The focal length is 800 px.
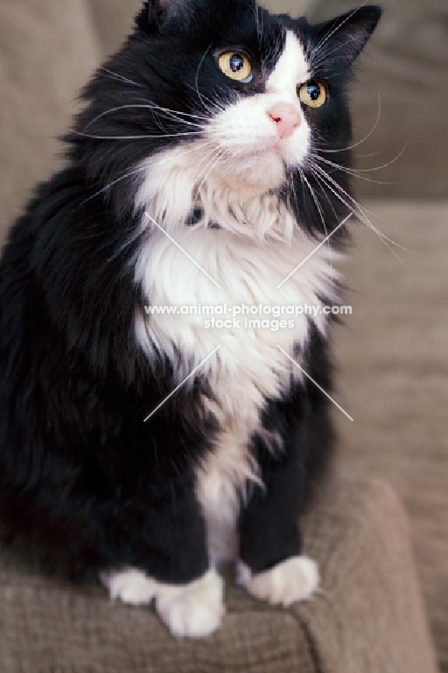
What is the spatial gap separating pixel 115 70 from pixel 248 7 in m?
0.13

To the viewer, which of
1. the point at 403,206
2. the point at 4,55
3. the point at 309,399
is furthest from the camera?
the point at 403,206

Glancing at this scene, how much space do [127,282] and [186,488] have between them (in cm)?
22

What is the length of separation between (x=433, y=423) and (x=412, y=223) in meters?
0.64

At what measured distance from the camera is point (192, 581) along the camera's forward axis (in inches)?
33.1

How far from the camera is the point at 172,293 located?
702 mm

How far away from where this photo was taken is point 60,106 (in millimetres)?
1280

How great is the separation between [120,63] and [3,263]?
0.82 ft

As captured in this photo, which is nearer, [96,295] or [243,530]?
[96,295]

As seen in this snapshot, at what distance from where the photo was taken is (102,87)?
0.70 m

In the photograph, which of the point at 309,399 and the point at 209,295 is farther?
the point at 309,399

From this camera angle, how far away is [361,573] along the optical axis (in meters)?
0.89

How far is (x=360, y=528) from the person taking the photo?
0.92 meters

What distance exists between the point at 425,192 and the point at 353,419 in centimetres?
84

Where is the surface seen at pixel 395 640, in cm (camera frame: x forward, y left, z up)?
(90, -19, -34)

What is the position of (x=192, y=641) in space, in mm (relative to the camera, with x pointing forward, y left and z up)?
(798, 31, -301)

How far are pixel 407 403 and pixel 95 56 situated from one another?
792 mm

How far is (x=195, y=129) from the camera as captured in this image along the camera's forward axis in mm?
671

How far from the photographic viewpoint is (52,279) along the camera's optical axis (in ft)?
2.39

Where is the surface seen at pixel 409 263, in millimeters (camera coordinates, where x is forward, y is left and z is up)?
(1631, -383, 150)

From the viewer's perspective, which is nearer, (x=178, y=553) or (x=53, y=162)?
(x=178, y=553)

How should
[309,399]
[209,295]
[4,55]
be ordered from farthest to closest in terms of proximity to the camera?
[4,55] → [309,399] → [209,295]

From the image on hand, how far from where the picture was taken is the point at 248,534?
878mm
